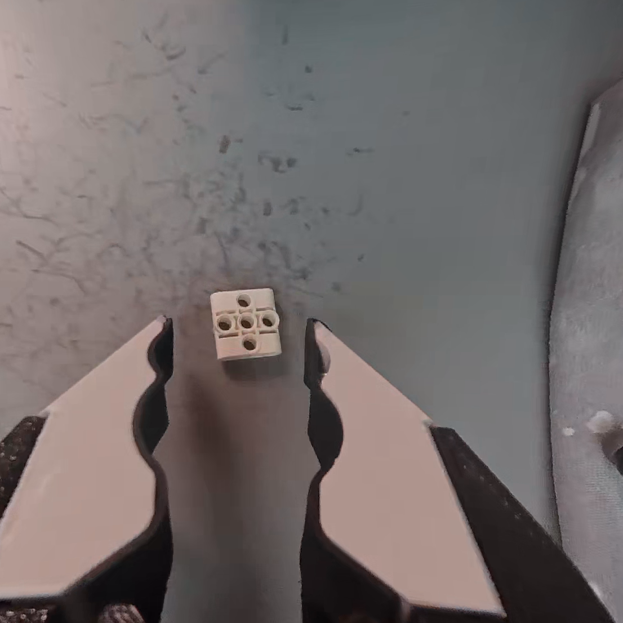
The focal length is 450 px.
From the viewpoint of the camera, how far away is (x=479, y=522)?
75 millimetres

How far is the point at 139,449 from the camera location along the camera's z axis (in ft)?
0.261

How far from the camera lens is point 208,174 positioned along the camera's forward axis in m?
0.183

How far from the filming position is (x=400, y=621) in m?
0.061

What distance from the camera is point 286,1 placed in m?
0.218

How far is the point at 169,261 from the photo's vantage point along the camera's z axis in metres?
0.168

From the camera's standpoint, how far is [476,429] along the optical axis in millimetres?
185

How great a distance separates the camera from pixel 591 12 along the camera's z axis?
0.878ft

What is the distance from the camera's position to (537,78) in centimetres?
24.6
